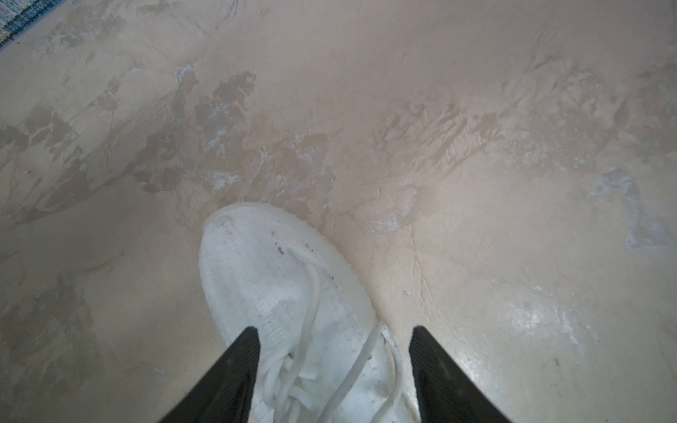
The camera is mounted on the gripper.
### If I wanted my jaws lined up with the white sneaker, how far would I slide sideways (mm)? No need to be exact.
Left: 32 mm.

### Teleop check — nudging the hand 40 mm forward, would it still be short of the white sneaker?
Yes.

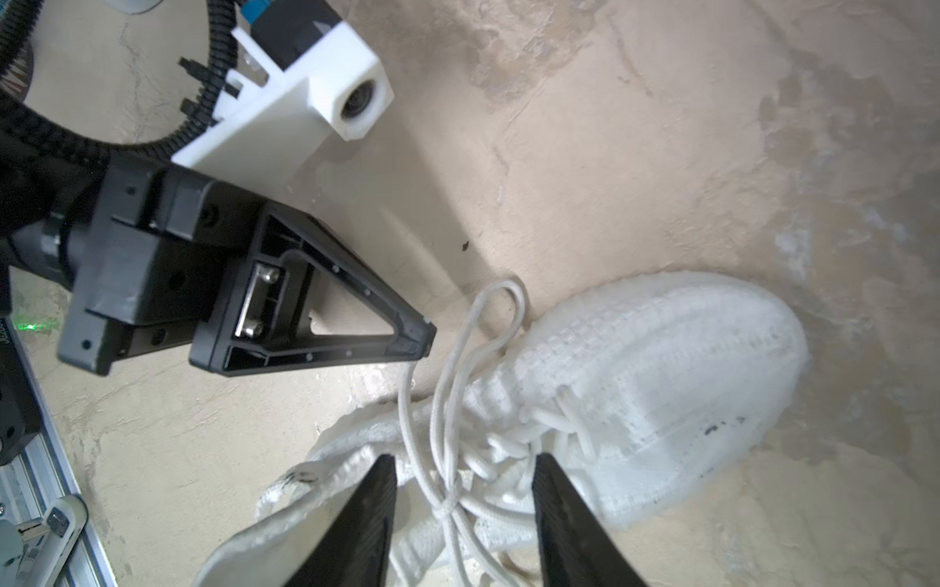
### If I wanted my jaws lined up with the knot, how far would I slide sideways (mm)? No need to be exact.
Left: 7 mm.

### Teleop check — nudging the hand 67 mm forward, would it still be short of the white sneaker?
No.

